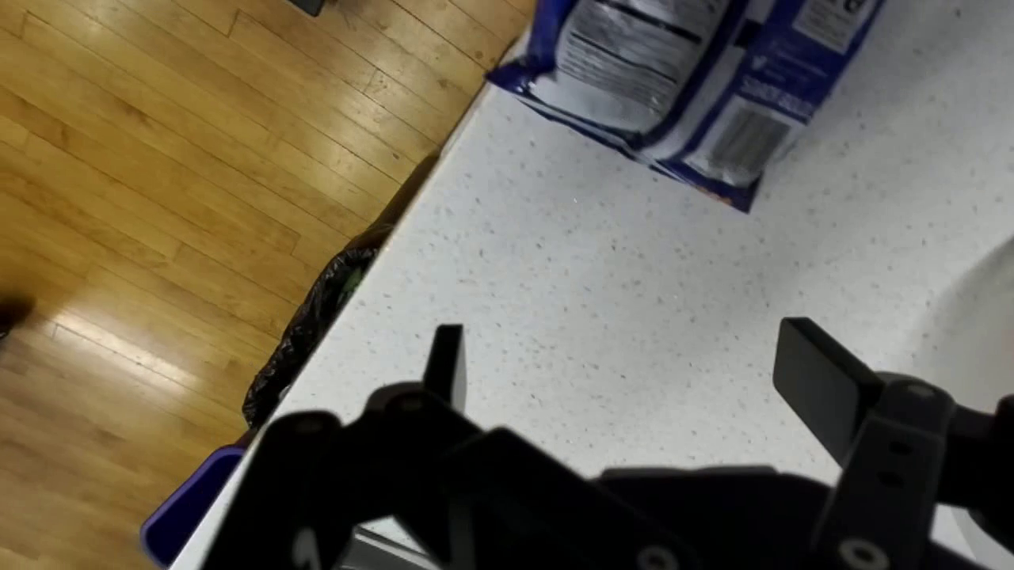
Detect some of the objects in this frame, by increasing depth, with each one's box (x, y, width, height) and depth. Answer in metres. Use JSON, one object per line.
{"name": "blue snack bag", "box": [488, 0, 394, 211], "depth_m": 0.216}
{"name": "black trash bag", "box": [242, 238, 137, 191], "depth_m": 0.738}
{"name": "purple plastic bin", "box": [140, 445, 105, 123], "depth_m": 0.942}

